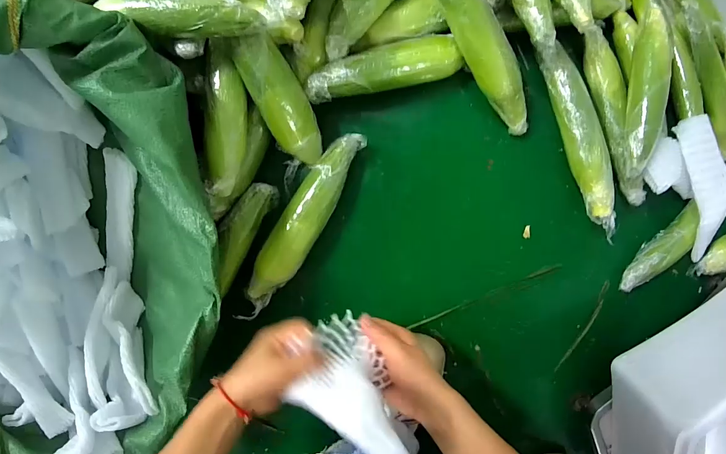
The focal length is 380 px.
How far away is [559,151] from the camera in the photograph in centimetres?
47.0

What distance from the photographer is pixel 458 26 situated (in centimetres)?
38.1

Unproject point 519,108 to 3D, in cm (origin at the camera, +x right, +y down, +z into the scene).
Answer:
(19.7, -14.5, 43.2)

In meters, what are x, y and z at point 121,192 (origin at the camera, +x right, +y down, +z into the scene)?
(-0.305, -0.046, 0.416)

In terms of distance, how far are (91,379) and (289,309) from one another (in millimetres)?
300

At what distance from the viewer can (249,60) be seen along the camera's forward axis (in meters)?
0.371

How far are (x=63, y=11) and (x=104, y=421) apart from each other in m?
0.464

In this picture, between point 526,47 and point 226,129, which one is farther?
point 526,47

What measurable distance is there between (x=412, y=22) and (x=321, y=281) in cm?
35.8

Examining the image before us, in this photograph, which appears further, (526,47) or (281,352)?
(526,47)

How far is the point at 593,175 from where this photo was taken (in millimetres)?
419

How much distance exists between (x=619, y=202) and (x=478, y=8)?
0.340m

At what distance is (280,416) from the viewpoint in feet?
1.702

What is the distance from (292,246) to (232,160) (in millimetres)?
130

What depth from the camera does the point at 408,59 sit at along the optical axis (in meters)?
0.421

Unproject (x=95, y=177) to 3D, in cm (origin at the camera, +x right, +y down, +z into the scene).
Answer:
(-37.4, -7.3, 44.1)

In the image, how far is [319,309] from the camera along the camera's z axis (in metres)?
0.515

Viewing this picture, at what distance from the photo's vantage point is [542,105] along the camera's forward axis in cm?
46.5

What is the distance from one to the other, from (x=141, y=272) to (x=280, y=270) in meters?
0.199

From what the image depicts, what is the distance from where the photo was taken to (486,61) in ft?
1.295
